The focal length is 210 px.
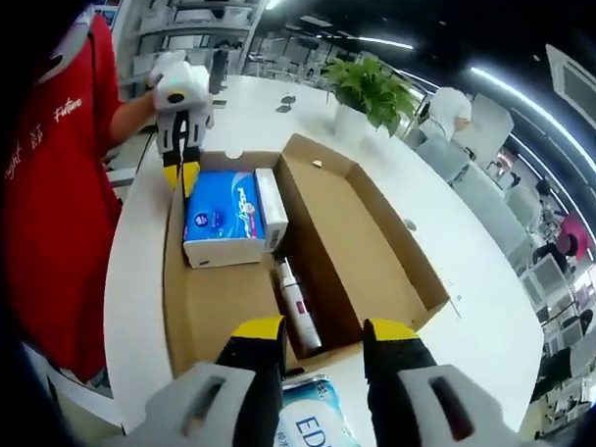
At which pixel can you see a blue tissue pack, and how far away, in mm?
[222, 217], 233 mm

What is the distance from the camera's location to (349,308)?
0.166 meters

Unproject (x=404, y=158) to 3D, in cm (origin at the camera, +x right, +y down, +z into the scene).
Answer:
(48.7, -30.9, 83.5)

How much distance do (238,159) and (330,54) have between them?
18.005 feet

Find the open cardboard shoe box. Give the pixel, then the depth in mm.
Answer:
[346, 224], 267 mm

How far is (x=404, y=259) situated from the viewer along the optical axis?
27.4 cm

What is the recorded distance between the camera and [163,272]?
0.732ft

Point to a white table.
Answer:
(130, 273)

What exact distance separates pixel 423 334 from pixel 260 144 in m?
0.551

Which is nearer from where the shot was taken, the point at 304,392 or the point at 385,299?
the point at 304,392

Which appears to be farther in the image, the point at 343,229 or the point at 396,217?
the point at 396,217

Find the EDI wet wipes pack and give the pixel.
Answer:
(317, 425)

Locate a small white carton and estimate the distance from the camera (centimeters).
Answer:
(272, 207), 25.9 centimeters

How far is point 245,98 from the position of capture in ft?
2.635

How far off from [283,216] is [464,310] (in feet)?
1.362

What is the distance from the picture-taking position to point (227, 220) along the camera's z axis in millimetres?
232

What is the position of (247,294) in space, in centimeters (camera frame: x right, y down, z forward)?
(-6.3, 8.6, 23.7)

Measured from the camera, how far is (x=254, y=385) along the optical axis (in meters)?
0.054

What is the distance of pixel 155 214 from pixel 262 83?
129.1 cm

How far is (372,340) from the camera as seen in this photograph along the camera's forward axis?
0.262ft

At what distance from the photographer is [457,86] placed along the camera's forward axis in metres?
2.627

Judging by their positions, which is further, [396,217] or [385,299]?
[396,217]

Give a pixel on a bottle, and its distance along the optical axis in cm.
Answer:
(300, 321), 20.2 cm
